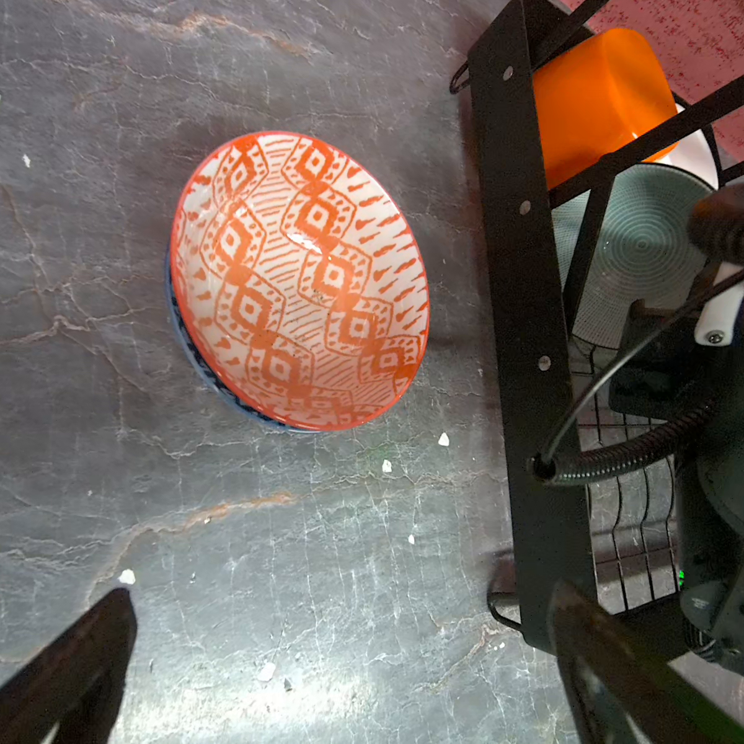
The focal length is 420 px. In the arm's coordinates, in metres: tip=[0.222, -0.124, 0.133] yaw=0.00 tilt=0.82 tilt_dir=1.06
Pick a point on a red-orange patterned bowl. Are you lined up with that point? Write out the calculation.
Red-orange patterned bowl: at (295, 259)
Where the gripper would land, going straight down: (217, 538)
Offset right in the image ≈ 0.025 m
Offset up in the image ≈ 0.129 m
Image right, in the arm's axes = (cos(yaw), sin(yaw)) = (cos(0.00), sin(0.00)) = (1.000, 0.000)
Image up, in the arm's axes = (-sin(yaw), cos(yaw)) = (0.000, 1.000)
Move = offset right · image right + offset up · image up = 0.025 · (1.000, 0.000) + 0.129 · (0.000, 1.000) = (0.025, 0.129) m
New position = tip + move = (0.222, -0.124) + (0.025, 0.129) = (0.247, 0.005) m
Distance to move = √(0.025² + 0.129²) = 0.131 m
Lined up (within 0.02 m)? 0.131 ≥ 0.02, so no
